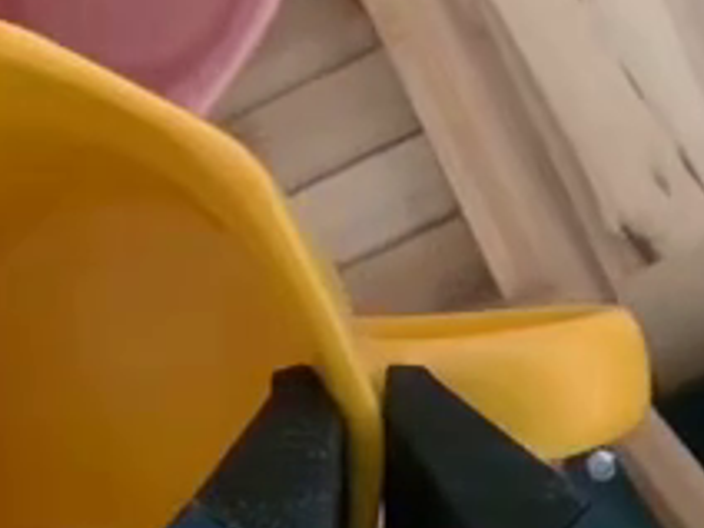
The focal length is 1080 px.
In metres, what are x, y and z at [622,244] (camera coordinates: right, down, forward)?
(0.079, -0.006, 0.327)

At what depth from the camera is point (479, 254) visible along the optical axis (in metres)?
0.322

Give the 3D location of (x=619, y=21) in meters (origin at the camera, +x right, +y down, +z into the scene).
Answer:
(0.075, -0.068, 0.309)

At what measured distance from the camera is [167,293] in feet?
0.504

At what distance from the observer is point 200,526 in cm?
7.2

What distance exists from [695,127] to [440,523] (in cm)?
26.0

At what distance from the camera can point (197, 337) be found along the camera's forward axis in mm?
154

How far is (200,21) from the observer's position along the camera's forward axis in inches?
11.54

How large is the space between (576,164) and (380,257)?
63 millimetres

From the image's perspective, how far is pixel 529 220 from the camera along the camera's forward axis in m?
0.310

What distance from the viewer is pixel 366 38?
0.305 metres

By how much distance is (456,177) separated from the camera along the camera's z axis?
0.990 feet

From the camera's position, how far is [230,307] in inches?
5.98

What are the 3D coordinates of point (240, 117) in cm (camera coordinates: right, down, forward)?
(-3.2, -4.2, 30.9)

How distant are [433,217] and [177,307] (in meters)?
0.174
